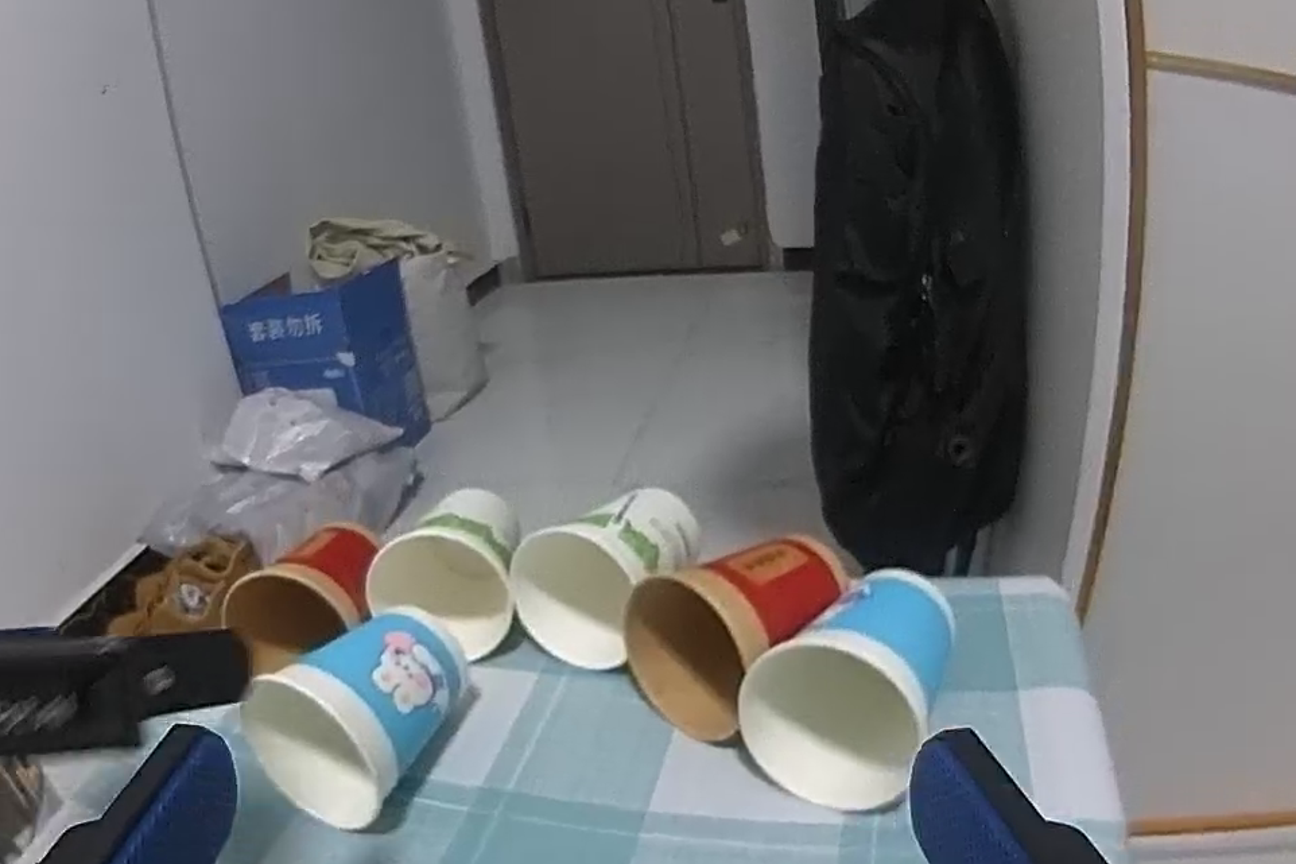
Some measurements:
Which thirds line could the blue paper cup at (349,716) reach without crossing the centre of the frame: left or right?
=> Left
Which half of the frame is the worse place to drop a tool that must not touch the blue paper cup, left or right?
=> Left
